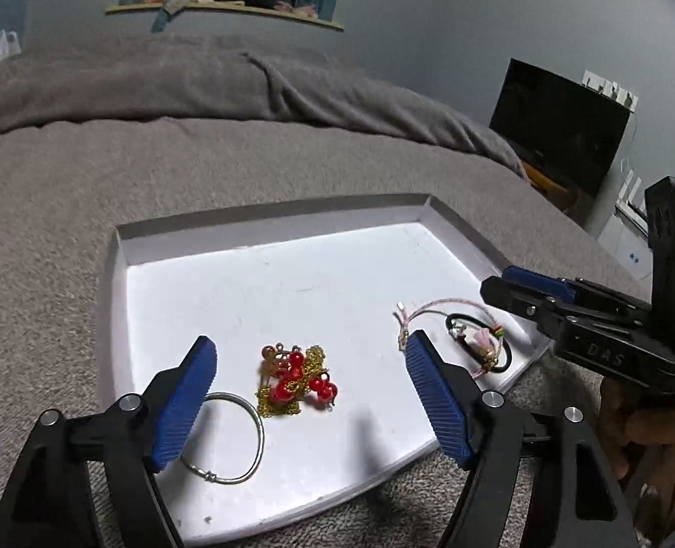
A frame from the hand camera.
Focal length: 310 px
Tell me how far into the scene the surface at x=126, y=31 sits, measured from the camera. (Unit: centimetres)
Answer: 110.2
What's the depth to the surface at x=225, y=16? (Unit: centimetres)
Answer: 135.4
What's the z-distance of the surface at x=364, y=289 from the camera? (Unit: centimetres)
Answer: 23.1
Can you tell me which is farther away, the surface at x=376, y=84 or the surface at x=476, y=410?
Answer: surface at x=376, y=84
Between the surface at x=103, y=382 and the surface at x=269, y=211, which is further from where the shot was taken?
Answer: surface at x=269, y=211
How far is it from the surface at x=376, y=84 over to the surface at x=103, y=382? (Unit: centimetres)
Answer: 70.5
